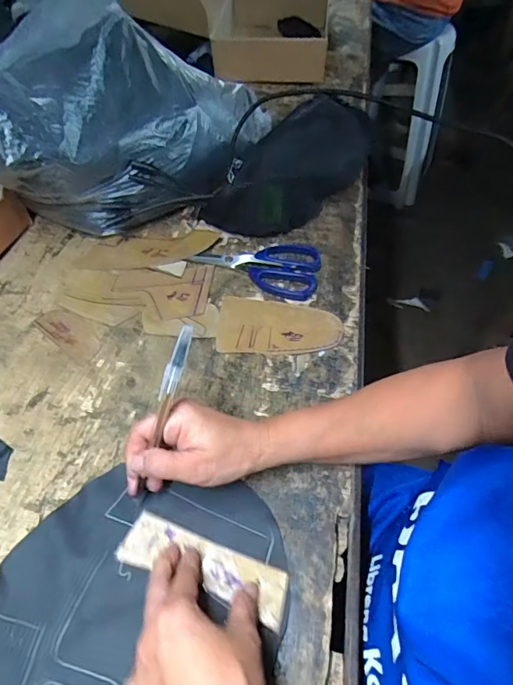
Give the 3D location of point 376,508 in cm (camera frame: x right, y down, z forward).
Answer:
(11.5, 15.9, 42.7)

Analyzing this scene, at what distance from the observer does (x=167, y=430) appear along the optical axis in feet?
1.088

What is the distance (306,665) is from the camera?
0.306m

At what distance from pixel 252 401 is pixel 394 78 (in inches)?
75.82

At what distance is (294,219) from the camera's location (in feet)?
1.866

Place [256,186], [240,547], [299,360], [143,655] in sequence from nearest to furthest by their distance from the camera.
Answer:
[143,655], [240,547], [299,360], [256,186]

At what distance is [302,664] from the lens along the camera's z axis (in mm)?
306

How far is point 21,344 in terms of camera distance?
18.63 inches

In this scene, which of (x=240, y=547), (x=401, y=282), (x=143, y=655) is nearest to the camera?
(x=143, y=655)

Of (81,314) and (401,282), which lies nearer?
(81,314)

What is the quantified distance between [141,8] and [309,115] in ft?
1.404

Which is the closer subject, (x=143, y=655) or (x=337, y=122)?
(x=143, y=655)

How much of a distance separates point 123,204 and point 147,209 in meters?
0.028

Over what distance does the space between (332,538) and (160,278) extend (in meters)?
0.340

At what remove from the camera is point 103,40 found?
50.6 centimetres

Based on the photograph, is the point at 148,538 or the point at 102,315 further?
the point at 102,315

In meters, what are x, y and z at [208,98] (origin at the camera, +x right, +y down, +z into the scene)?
(-0.063, -0.319, 0.580)

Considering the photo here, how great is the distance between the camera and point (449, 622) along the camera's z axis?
0.724 ft

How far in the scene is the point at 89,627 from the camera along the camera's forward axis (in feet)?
1.037

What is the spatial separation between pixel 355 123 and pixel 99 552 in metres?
0.647

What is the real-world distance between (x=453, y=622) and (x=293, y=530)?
15.6 cm

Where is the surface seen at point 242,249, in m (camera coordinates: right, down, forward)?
(-0.017, -0.119, 0.565)

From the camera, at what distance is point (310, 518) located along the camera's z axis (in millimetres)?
365
